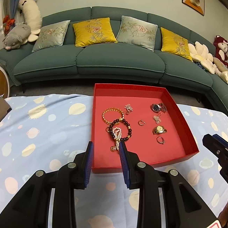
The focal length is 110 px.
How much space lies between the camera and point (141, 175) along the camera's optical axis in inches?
2.71

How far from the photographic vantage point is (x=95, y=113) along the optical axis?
29.3cm

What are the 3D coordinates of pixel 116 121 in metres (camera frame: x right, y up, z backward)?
(0.006, -0.019, -0.274)

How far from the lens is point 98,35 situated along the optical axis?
33.89 inches

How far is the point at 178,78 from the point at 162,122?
72.6 centimetres

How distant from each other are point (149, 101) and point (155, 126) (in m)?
0.104

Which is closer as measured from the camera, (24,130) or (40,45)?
(24,130)

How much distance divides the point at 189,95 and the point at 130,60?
94.9 cm

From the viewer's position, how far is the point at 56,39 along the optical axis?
0.820m

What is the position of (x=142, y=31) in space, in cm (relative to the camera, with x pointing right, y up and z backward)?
(31.1, 86.4, -86.7)

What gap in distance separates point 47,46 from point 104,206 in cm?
132.9

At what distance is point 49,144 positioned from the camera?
0.710 feet

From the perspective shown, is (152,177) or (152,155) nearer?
(152,177)

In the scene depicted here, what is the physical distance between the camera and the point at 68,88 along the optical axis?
1012 millimetres

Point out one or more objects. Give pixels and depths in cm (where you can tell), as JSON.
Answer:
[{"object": "green sofa", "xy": [106, 61], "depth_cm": 72.6}, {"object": "ring", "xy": [160, 140]}, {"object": "gold bangle", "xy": [106, 115]}, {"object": "gold watch", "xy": [159, 130], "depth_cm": 25.9}, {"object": "red tray", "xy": [176, 123], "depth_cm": 28.1}, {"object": "silver watch", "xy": [157, 107], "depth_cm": 31.3}]

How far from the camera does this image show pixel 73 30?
897 millimetres

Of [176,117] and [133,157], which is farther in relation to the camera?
[176,117]

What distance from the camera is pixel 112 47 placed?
827mm
